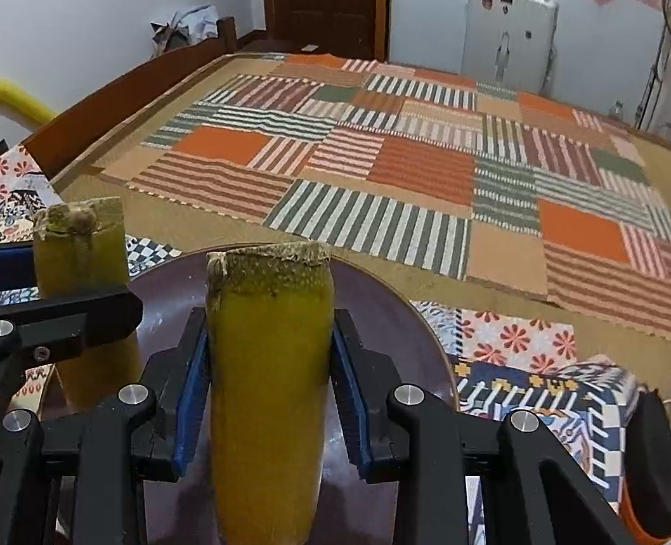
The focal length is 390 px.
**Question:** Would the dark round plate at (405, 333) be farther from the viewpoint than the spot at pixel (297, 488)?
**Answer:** yes

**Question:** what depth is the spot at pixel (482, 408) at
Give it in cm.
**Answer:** 19.0 cm.

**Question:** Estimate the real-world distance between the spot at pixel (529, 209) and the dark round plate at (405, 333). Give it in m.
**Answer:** I get 0.527 m.

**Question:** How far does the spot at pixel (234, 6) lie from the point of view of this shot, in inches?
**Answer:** The spot at pixel (234, 6) sits about 81.2 in away.

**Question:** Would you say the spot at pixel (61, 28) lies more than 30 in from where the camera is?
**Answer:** yes

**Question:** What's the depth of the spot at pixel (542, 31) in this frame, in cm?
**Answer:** 113.6 cm.

